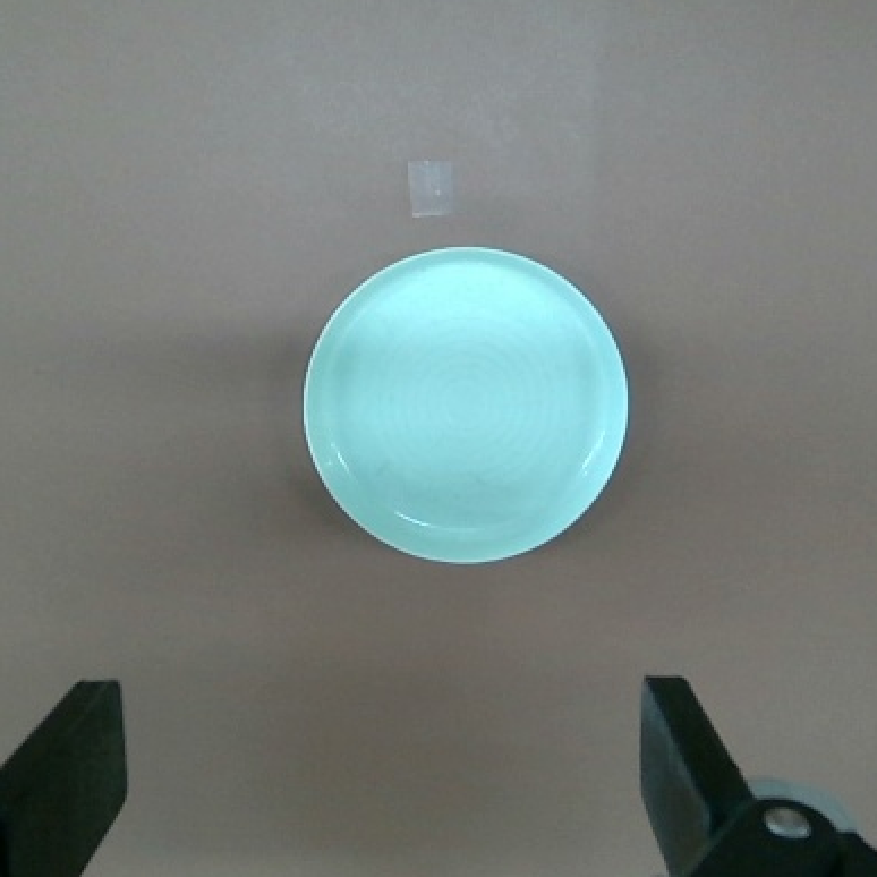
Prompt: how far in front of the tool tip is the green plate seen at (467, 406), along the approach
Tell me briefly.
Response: Something like 0.355 m.

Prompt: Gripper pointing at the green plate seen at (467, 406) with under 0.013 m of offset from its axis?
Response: no

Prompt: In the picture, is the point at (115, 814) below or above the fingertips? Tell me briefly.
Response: In the picture, the point at (115, 814) is below the fingertips.

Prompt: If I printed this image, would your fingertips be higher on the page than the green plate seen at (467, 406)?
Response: No.

